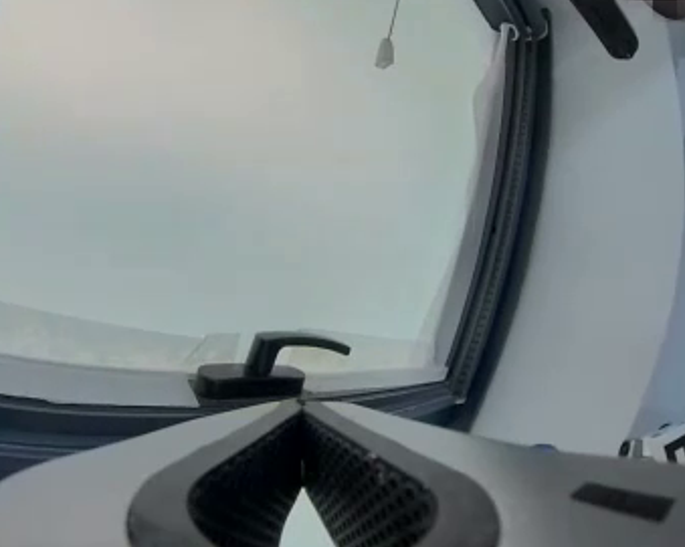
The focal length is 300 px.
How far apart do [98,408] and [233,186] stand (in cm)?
21.0

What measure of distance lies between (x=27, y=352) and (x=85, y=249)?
0.100 metres

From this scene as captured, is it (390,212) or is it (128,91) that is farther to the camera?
(390,212)

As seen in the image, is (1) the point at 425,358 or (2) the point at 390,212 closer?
(2) the point at 390,212

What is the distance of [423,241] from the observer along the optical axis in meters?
0.468

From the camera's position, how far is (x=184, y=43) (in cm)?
18.8

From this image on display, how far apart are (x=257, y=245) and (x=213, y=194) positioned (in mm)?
65

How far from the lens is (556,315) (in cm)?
48.2

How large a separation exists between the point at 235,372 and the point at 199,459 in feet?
0.700

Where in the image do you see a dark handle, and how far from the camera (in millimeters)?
(265,366), 281 millimeters

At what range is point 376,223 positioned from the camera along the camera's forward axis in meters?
0.388

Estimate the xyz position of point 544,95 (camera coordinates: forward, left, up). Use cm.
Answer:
(52.6, -43.1, 35.6)

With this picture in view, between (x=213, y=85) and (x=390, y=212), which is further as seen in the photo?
(x=390, y=212)

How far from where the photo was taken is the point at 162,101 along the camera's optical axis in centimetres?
19.2

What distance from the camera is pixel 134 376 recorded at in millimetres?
220

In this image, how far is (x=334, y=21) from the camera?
0.898 feet

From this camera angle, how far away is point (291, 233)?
12.04 inches

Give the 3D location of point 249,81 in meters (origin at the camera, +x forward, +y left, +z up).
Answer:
(0.235, 0.080, 0.174)
